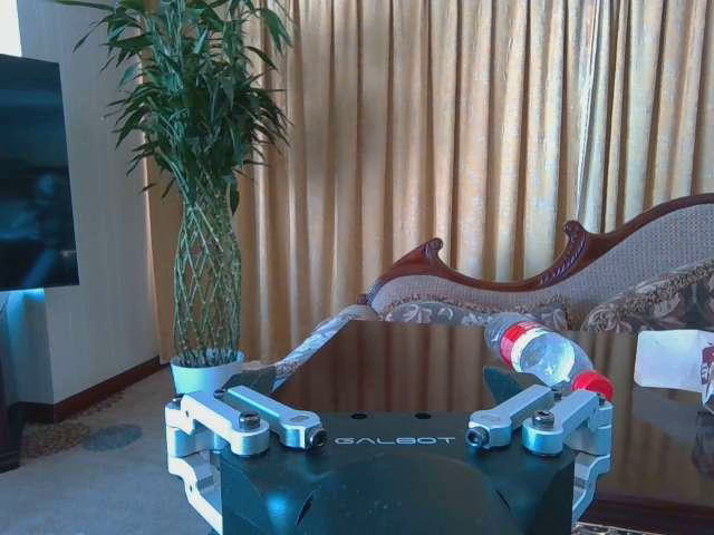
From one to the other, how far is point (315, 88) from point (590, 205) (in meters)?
1.602

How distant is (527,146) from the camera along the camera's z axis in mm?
2275

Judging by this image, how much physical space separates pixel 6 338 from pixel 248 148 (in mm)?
1453

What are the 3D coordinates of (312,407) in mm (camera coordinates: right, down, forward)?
(-46, 135, 441)

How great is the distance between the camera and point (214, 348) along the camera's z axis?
202.1 cm

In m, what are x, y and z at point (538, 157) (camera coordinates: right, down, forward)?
(0.923, -0.596, 2.251)

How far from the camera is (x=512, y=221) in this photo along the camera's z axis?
2324mm

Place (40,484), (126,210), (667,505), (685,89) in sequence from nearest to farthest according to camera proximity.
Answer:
(667,505) → (40,484) → (685,89) → (126,210)

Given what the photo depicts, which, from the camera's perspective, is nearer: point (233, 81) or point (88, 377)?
point (233, 81)

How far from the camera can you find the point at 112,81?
2.420m

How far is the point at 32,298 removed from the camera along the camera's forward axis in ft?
6.793

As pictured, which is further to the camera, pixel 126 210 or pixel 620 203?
pixel 126 210

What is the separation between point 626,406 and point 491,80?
218.6 cm

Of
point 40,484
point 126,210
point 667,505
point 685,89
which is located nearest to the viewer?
point 667,505

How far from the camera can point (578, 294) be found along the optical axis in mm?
1747

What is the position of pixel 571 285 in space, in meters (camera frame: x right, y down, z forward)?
(0.865, 0.050, 1.777)

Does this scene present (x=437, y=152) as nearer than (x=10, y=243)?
No

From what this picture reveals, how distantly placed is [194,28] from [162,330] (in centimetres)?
178.8

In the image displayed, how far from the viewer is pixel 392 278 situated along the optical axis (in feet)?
6.297

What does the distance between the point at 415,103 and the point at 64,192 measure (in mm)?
1738

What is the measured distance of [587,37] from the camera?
2.143 metres

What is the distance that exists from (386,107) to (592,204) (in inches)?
46.97

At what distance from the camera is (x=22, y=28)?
193.2cm
